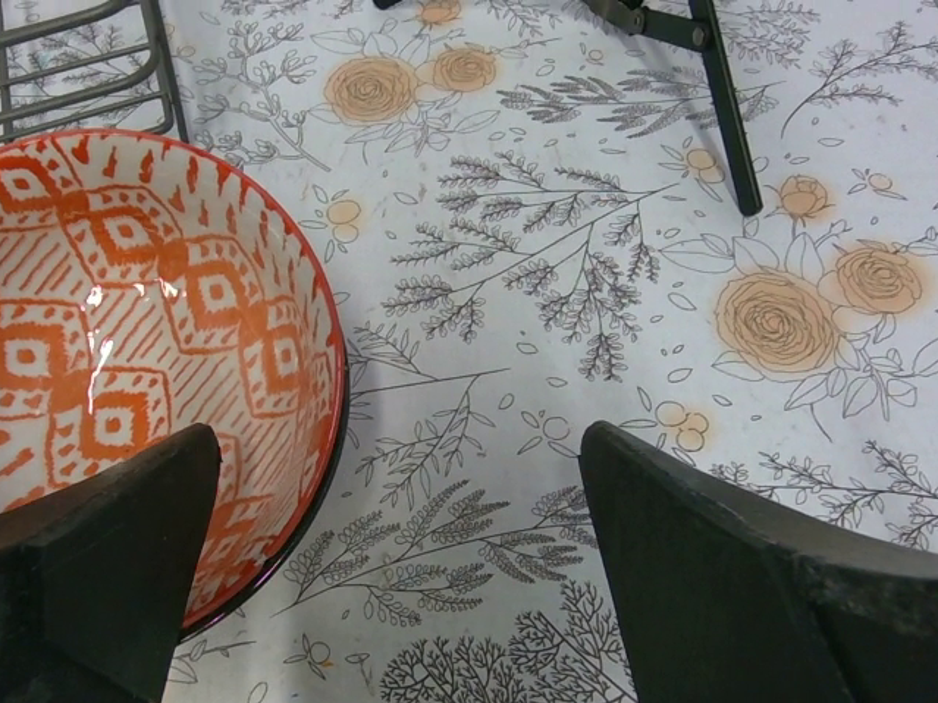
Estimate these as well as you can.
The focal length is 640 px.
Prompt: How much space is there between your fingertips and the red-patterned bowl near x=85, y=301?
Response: It measures 0.102 meters.

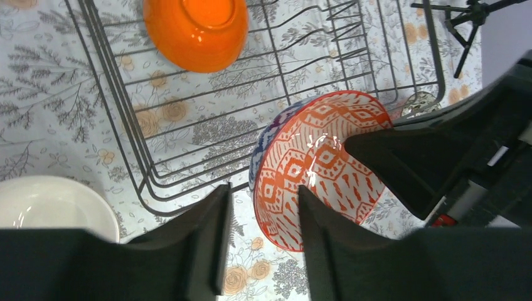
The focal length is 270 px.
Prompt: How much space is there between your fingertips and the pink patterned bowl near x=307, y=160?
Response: It measures 0.076 meters.

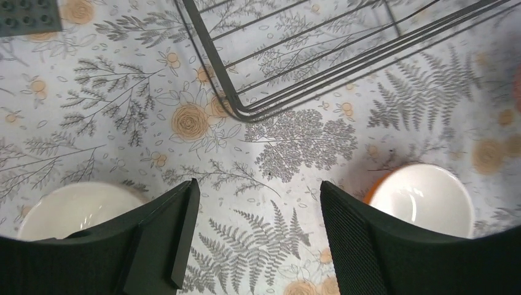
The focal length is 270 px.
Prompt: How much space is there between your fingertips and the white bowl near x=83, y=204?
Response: It measures 0.227 meters.

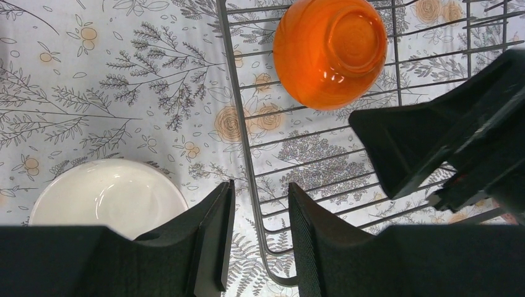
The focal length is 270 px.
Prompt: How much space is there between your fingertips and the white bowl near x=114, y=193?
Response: It measures 0.187 meters.

